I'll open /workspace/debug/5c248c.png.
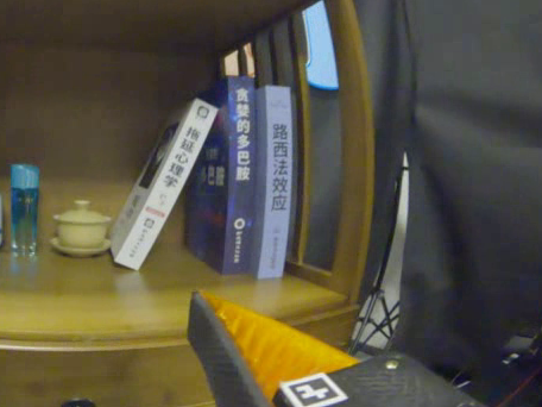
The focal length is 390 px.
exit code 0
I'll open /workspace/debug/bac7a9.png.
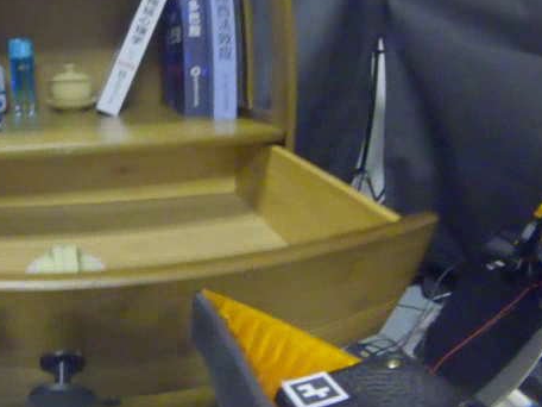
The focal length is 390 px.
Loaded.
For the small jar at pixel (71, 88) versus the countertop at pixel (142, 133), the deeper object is the small jar.
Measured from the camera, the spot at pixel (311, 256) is 0.217 m away.
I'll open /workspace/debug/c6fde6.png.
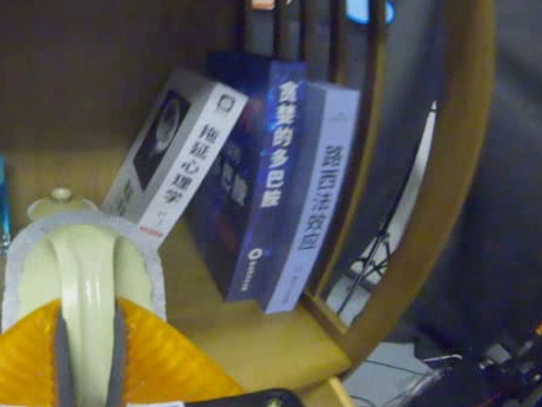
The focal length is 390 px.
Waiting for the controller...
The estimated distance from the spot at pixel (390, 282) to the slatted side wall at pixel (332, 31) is 0.245 m.
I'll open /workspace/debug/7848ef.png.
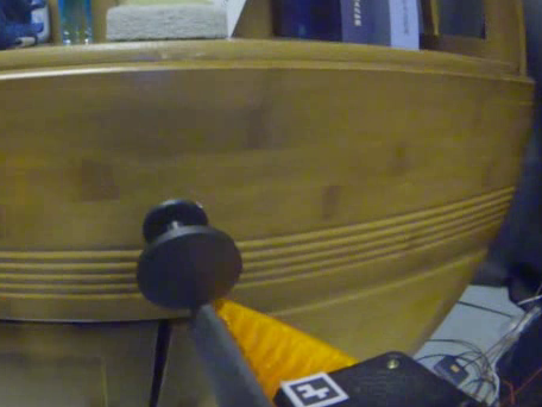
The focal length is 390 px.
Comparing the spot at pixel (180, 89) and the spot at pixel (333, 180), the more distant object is the spot at pixel (333, 180).
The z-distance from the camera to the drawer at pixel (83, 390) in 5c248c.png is 0.241 m.
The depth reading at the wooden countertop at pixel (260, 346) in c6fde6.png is 0.348 m.
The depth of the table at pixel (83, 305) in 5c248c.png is 0.310 m.
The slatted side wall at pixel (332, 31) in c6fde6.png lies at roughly 0.322 m from the camera.
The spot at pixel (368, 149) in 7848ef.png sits 0.182 m from the camera.
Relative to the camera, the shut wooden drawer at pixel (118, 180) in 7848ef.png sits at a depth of 0.140 m.
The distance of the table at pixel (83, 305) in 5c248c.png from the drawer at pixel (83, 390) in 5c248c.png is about 0.099 m.
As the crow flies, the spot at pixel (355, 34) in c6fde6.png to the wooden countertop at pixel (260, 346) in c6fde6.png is 0.608 m.
